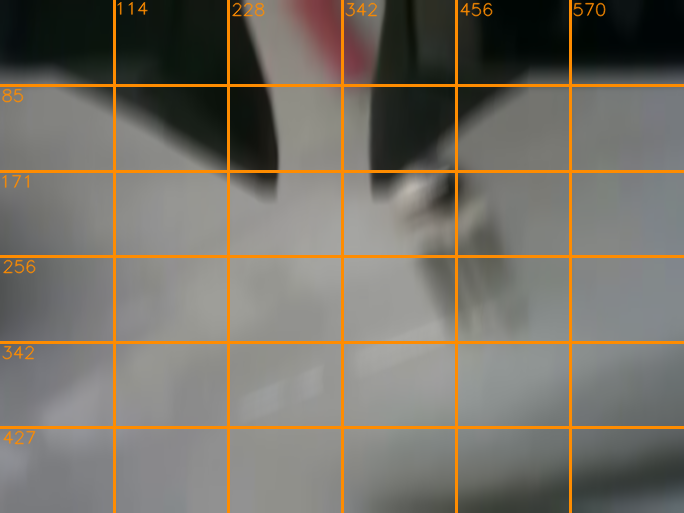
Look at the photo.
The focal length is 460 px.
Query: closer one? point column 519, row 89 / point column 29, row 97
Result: point column 519, row 89
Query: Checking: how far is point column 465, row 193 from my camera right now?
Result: 14.2cm
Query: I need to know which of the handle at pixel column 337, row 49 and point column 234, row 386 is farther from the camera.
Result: point column 234, row 386
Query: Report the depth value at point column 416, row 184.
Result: 14.7cm
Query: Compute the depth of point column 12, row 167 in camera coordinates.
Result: 21.3cm
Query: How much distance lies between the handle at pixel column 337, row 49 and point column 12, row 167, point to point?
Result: 16.2cm
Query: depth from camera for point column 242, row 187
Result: 17.0cm
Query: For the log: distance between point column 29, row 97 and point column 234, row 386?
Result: 15.3cm
